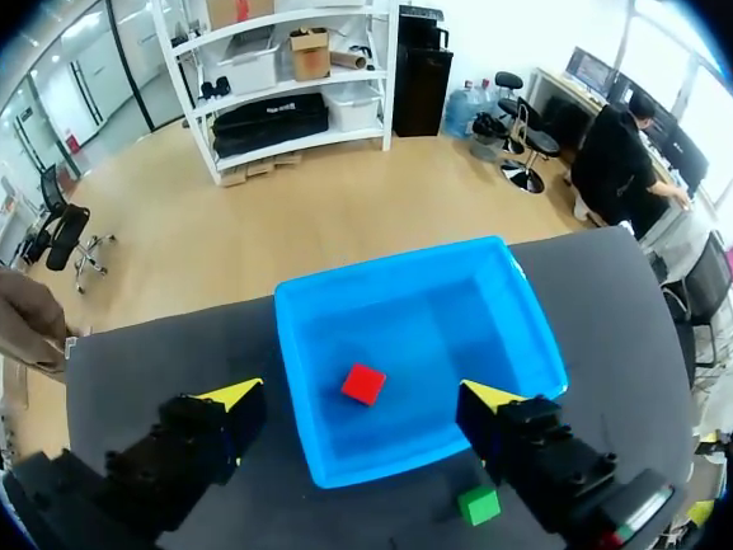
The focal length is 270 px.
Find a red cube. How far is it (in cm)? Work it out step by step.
Position in the image: (363, 382)
Endpoints: (347, 376), (379, 392)
Size in pixels = √((379 - 347)² + (392 - 376)²) = 36 px
Physical size ≈ 3.0 cm
Depth = focal length × physical size / size in pixels = 270 × 3.0 / 36 = 22.5 cm
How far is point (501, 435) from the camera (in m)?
0.06
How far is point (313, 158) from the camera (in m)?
1.53
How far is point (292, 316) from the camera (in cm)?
23.1
